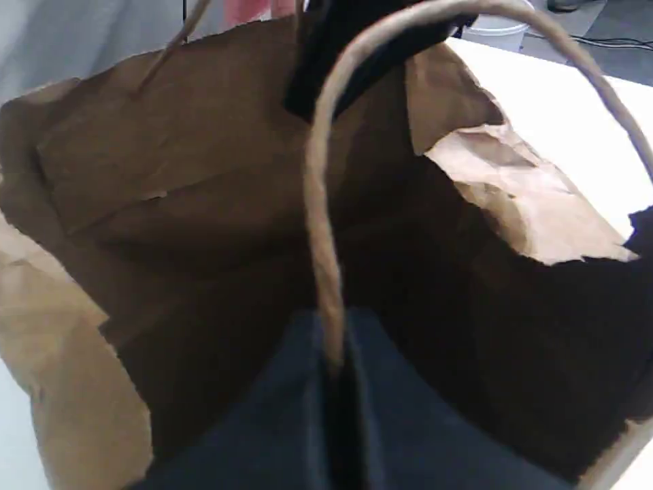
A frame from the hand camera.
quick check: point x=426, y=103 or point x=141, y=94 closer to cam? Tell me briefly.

The nearer one is point x=141, y=94.

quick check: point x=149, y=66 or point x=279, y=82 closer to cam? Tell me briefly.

The nearer one is point x=149, y=66.

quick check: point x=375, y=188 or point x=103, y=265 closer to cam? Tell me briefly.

The nearer one is point x=103, y=265.

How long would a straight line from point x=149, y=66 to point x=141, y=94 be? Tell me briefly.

I get 1.2 cm.

